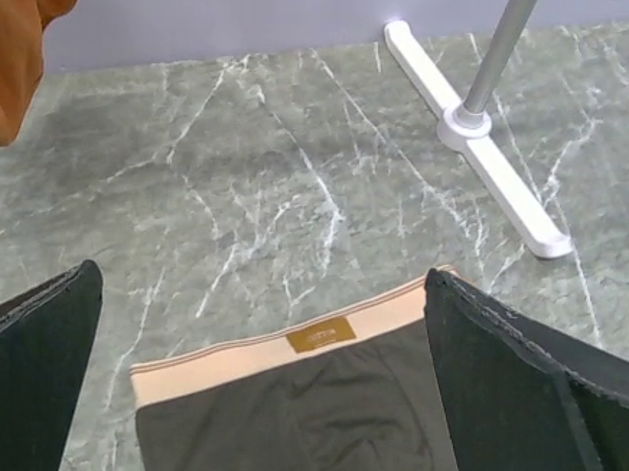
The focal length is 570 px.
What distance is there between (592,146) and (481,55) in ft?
0.626

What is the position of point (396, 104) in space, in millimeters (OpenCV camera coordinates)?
(98, -159, 685)

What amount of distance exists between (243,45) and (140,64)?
127 millimetres

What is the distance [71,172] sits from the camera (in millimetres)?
547

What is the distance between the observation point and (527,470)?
0.090m

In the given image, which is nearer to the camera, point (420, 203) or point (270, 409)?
point (270, 409)

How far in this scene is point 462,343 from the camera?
0.121 m

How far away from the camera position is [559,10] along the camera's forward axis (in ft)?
2.726

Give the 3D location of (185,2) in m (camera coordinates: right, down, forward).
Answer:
(-0.145, -0.263, 0.616)

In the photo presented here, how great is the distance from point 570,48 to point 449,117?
31.0 centimetres

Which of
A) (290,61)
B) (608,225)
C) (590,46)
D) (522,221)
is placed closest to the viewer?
(522,221)

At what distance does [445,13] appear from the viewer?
2.493ft

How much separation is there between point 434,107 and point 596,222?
0.219m

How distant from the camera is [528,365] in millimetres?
88

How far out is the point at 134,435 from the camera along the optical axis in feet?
1.381

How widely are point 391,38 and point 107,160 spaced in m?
0.394

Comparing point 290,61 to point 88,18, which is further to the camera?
point 290,61

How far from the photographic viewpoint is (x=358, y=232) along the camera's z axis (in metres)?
0.565

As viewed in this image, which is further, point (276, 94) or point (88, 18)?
point (276, 94)

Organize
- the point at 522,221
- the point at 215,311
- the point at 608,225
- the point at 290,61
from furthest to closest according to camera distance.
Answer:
1. the point at 290,61
2. the point at 608,225
3. the point at 522,221
4. the point at 215,311

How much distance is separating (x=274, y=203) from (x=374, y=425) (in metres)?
0.231

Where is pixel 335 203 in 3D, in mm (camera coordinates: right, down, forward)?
(21, -33, 581)

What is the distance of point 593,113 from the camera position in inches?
29.06
